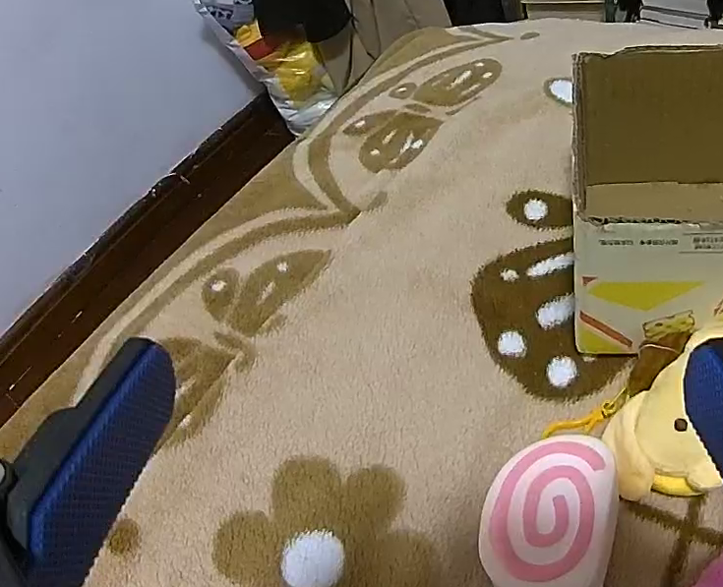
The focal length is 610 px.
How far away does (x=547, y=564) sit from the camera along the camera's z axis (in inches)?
8.38

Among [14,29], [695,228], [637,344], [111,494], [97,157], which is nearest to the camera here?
[111,494]

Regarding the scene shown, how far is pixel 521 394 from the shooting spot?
1.052 feet

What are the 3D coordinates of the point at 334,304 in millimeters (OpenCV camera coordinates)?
(-17, 7, 397)

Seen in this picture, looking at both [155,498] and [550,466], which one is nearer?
[550,466]

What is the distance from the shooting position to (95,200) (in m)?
1.154

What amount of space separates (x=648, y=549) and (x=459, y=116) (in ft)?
1.266

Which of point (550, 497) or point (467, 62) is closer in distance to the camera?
point (550, 497)

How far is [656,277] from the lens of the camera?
25.6cm

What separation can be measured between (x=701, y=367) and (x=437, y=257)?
304 millimetres

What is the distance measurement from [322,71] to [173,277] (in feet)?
2.851

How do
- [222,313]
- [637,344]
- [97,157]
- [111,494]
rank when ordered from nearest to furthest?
[111,494] < [637,344] < [222,313] < [97,157]

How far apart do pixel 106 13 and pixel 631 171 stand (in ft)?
3.421

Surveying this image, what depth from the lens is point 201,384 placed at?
15.52 inches

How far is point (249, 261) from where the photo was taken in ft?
1.535

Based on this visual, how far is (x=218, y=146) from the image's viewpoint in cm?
135.7

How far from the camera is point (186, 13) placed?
1.152 meters

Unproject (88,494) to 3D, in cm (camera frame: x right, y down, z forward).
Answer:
(-4.0, 3.1, 8.0)

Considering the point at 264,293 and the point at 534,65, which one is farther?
the point at 534,65

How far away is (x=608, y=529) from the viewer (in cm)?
22.0

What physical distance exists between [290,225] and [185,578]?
0.288m

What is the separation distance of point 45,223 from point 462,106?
902mm

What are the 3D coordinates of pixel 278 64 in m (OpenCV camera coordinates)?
(-0.181, -0.474, 1.205)
